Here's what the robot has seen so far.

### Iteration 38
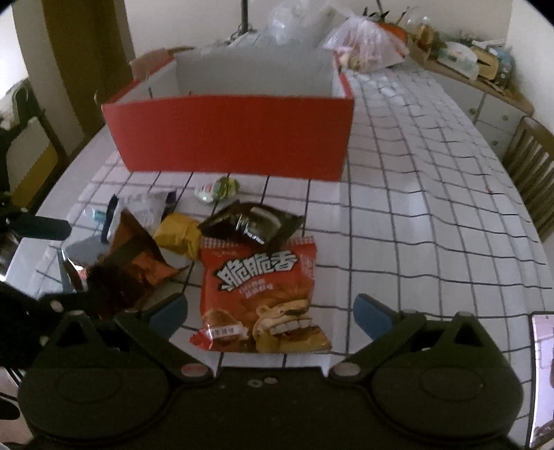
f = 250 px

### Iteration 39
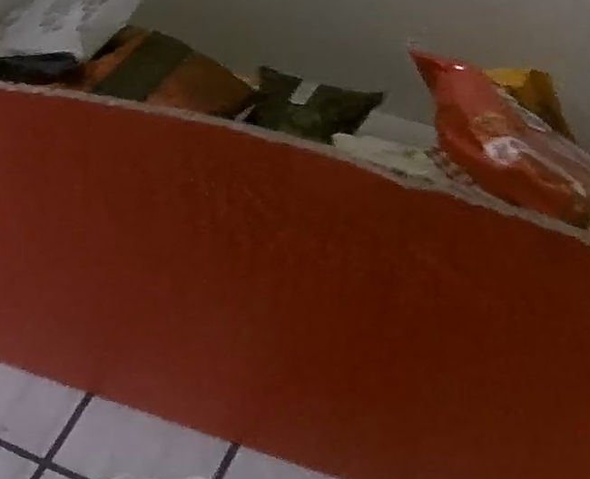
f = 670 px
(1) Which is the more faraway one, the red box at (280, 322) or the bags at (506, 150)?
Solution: the bags
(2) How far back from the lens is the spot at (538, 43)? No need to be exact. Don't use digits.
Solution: twenty-eight centimetres
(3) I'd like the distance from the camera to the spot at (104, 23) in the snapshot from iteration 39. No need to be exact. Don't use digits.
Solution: twenty-three centimetres
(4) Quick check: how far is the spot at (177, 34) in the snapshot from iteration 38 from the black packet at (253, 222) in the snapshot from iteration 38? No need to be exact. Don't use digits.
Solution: one hundred twenty-two centimetres
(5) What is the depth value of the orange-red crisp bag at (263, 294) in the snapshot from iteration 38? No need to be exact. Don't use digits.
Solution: eighteen centimetres
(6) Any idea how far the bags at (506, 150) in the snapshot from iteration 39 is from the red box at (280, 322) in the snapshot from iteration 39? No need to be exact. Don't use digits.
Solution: eight centimetres
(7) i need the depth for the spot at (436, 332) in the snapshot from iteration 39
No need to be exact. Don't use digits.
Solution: thirteen centimetres
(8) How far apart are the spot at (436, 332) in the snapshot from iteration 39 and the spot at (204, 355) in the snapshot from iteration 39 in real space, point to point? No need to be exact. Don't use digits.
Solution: six centimetres
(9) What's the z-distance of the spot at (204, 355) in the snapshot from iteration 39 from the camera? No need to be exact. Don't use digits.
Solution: sixteen centimetres
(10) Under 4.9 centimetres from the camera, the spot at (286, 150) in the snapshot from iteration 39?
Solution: no
